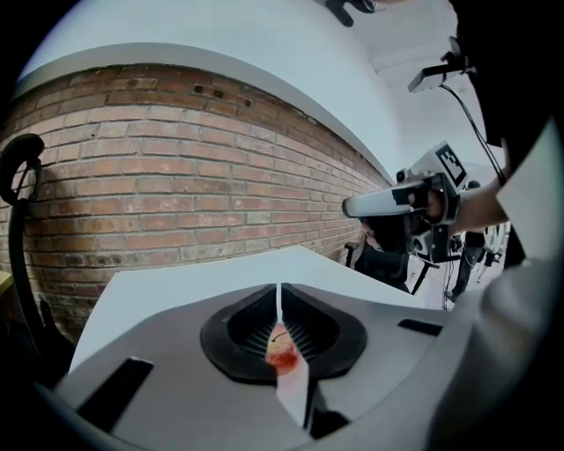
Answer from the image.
pixel <342, 120> range from camera:
548 mm.
the brick wall at <175, 195> z-depth:
341 mm.
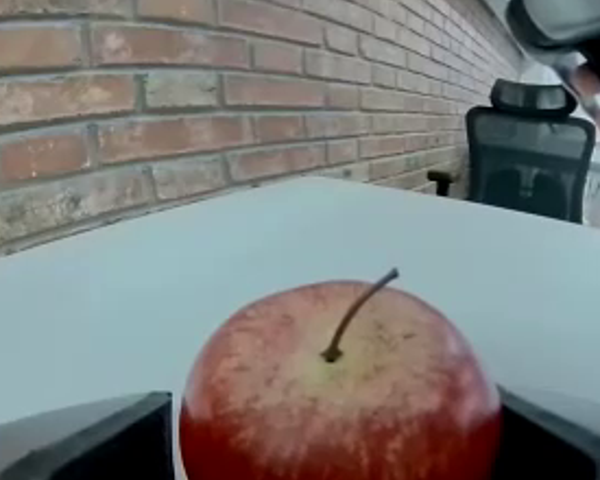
pixel <177, 197> range from camera:
441 mm.
pixel <500, 14> z-depth:
1296 mm.
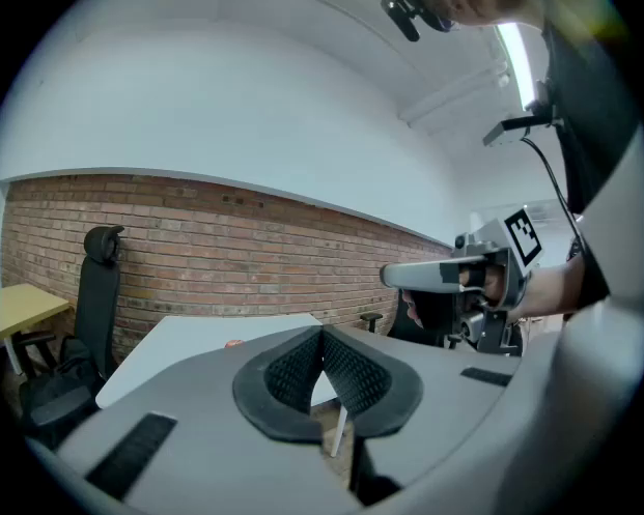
pixel <387, 219> range from camera:
1141 mm.
pixel <416, 314> z-depth:
175 mm.
